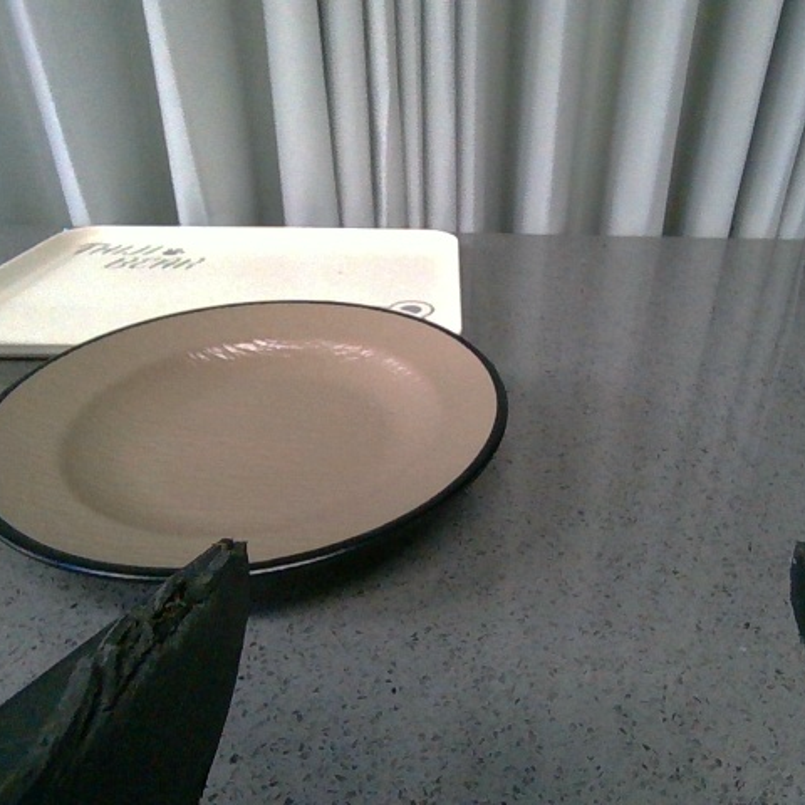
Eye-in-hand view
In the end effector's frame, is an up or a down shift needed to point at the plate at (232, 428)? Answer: Down
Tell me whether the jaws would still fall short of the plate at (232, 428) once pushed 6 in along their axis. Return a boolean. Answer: True
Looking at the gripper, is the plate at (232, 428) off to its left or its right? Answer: Left
